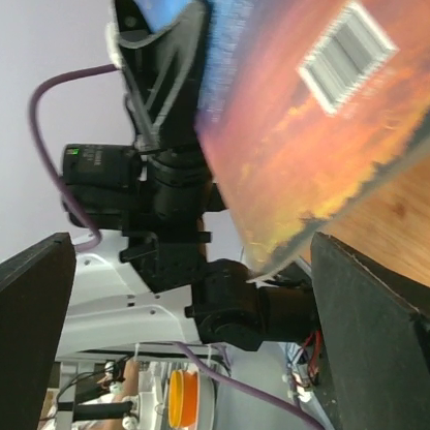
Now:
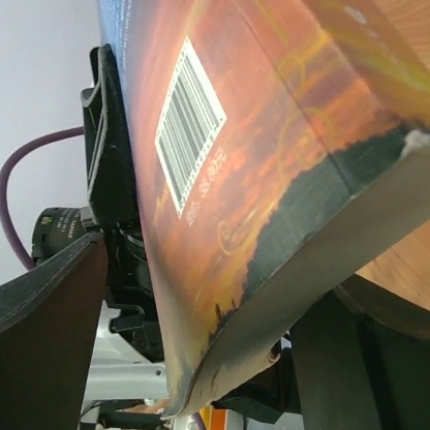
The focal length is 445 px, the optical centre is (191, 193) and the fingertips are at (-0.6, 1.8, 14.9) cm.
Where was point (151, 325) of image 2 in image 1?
[169, 246]
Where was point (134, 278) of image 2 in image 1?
[151, 205]
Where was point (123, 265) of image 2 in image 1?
[142, 191]
